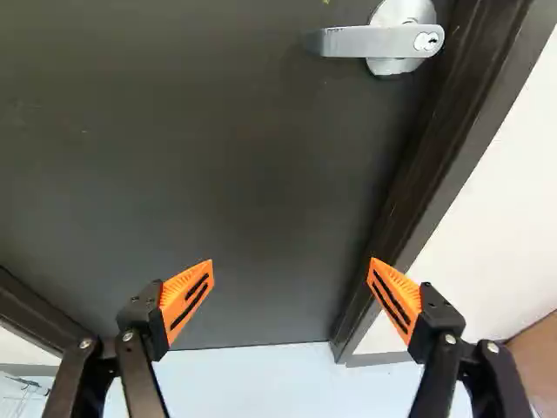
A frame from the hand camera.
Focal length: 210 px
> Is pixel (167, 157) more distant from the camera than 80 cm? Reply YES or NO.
NO
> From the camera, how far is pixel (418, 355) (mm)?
115 mm
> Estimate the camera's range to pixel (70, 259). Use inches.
18.8 in
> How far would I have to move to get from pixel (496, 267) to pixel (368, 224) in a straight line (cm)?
34.4 cm
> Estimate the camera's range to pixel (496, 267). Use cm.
48.5 cm
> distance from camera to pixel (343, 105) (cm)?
29.5 cm
